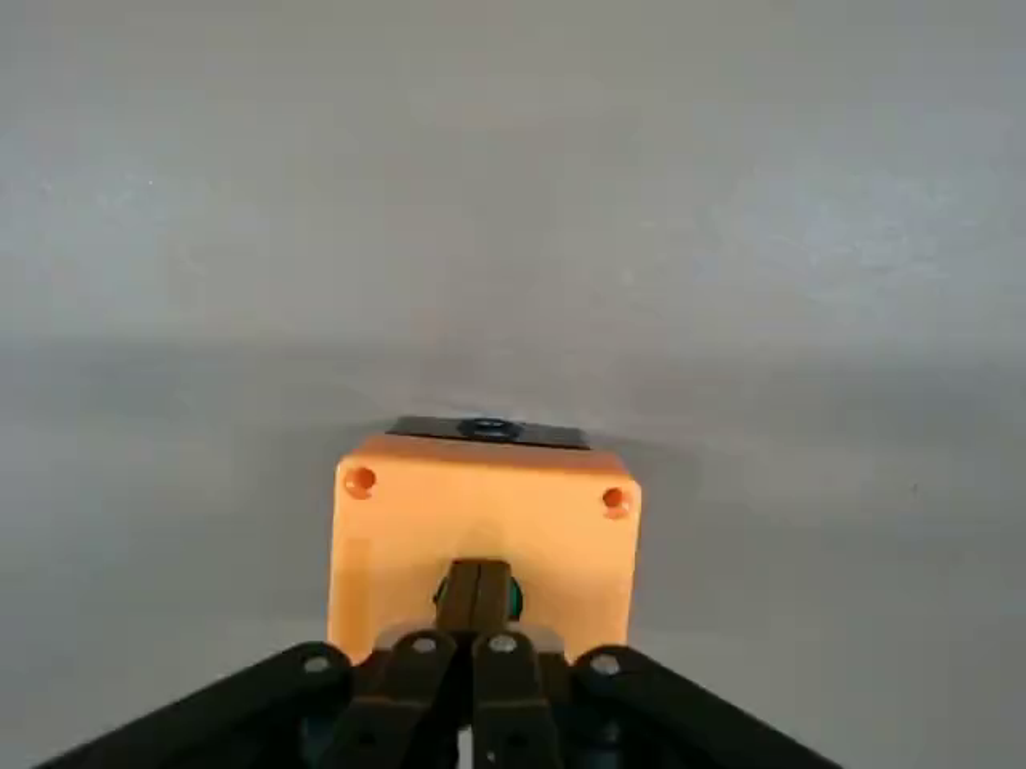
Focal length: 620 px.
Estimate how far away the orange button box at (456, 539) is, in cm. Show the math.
Physical span ≈ 7.9 cm
Edges: (332, 539), (637, 539)
Apparent span = 637 − 332 = 305 px
Depth = focal length × physical span / apparent span = 620 × 7.9 / 305 = 16.1 cm
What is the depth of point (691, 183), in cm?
21.8
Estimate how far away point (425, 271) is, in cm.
22.1
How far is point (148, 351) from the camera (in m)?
0.225
